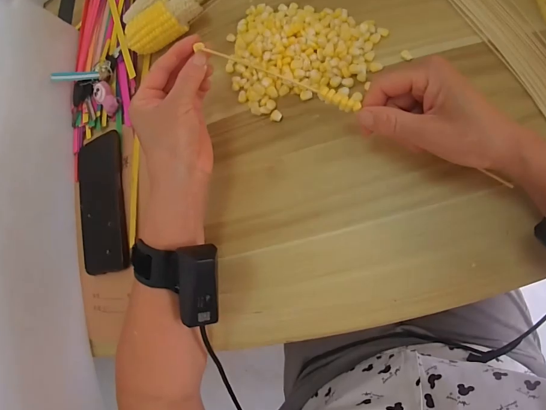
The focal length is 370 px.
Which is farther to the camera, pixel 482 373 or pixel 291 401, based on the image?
pixel 291 401

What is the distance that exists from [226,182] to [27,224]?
24.3 centimetres

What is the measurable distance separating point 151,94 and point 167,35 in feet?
0.380

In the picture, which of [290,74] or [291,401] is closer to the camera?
[290,74]

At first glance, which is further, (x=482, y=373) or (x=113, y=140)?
(x=113, y=140)

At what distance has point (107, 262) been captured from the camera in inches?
15.13

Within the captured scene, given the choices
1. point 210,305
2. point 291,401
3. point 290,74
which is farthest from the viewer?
point 291,401

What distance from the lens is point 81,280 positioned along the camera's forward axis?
40.0 cm

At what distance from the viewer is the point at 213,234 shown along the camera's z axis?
14.45 inches

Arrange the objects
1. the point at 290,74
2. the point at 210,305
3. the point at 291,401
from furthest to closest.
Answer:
1. the point at 291,401
2. the point at 290,74
3. the point at 210,305

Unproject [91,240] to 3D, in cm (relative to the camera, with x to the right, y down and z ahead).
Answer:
(-21.3, 4.2, 39.4)

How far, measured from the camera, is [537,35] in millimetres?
271

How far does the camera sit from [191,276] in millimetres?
277

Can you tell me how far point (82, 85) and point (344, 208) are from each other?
35.6 centimetres

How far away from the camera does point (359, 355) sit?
1.420ft

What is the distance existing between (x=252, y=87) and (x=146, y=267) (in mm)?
201

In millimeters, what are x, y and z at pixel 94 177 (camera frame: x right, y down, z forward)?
(-215, -32, 405)

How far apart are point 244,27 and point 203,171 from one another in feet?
0.579

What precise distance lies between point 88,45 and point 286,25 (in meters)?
0.292

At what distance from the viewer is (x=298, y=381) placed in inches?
18.29

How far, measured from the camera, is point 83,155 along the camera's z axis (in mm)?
419

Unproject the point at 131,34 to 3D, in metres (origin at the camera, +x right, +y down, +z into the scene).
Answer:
(-0.167, -0.198, 0.375)

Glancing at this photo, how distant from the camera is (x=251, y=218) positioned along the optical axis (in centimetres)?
35.3
